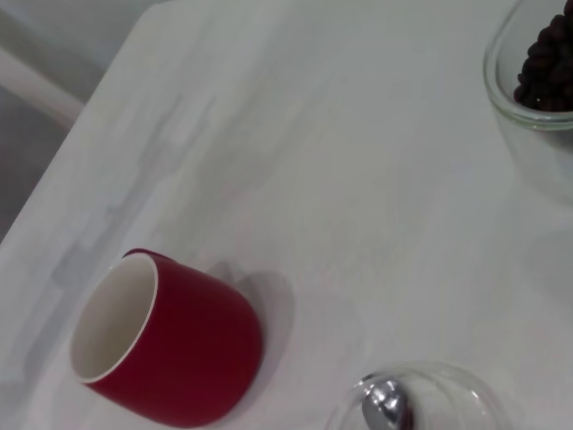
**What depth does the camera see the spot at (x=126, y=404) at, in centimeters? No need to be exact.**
33

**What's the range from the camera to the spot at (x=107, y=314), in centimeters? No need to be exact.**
36

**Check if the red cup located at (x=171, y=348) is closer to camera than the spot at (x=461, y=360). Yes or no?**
no

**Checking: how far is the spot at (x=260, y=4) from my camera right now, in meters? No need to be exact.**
0.59

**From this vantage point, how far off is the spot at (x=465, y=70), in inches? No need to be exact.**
14

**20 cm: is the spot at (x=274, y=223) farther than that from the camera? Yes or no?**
yes

